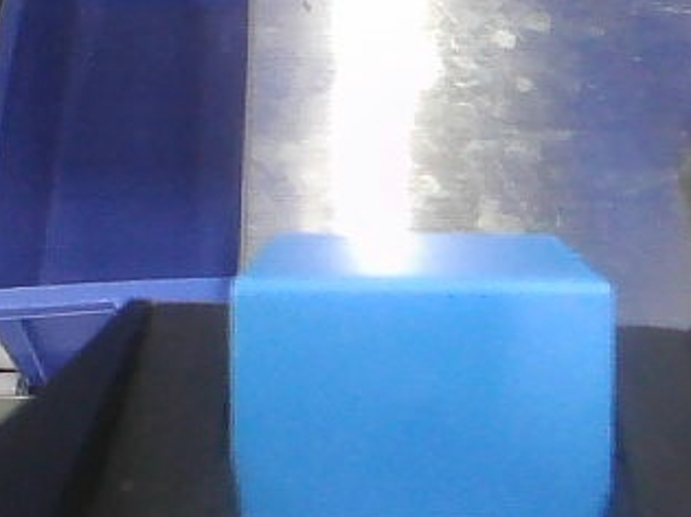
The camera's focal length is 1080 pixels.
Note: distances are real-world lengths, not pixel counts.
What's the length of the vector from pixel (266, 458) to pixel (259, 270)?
1.7 cm
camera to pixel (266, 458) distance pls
9.8 cm
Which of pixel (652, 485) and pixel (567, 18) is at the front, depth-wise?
pixel (652, 485)
